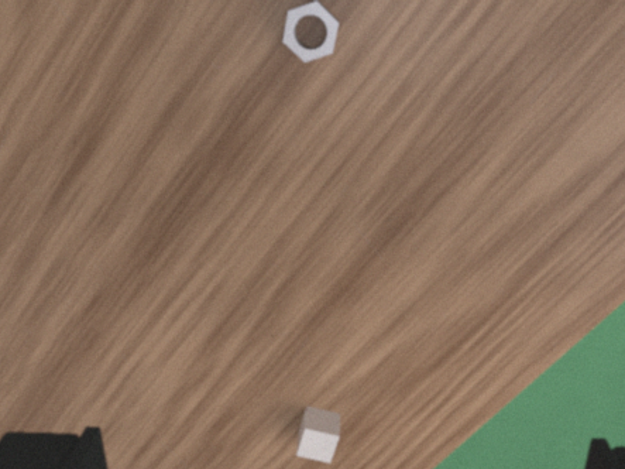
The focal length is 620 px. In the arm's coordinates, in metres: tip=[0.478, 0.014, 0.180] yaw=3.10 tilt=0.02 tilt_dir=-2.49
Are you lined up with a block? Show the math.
Block: at (318, 434)
Where the gripper would land: (343, 109)
Gap right in the picture ≈ -0.013 m
Gap up in the picture ≈ -0.205 m
Picture right, in the arm's axes = (cos(yaw), sin(yaw)) = (cos(3.10), sin(3.10)) = (-0.999, 0.042)
Picture up, in the arm's axes = (-sin(yaw), cos(yaw)) = (-0.042, -0.999)
Move = gap right × picture right + gap up × picture up = -0.013 × (-0.999, 0.042) + (-0.205) × (-0.042, -0.999) = (0.022, 0.204) m
New position = tip + move = (0.478, 0.014) + (0.022, 0.204) = (0.500, 0.218) m
Length of the move = √(0.022² + 0.204²) = 0.205 m
Lined up (within 0.02 m)? 0.205 ≥ 0.02, so no
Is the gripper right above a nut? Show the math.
Nut: at (294, 38)
Where the gripper would land: (343, 109)
Gap right in the picture ≈ -0.026 m
Gap up in the picture ≈ 0.037 m
Picture right, in the arm's axes = (cos(yaw), sin(yaw)) = (cos(3.10), sin(3.10)) = (-0.999, 0.042)
Picture up, in the arm's axes = (-sin(yaw), cos(yaw)) = (-0.042, -0.999)
Move = gap right × picture right + gap up × picture up = -0.026 × (-0.999, 0.042) + 0.037 × (-0.042, -0.999) = (0.024, -0.038) m
New position = tip + move = (0.478, 0.014) + (0.024, -0.038) = (0.502, -0.024) m
Length of the move = √(0.024² + (-0.038)²) = 0.045 m
Lined up (within 0.02 m)? 0.045 ≥ 0.02, so no
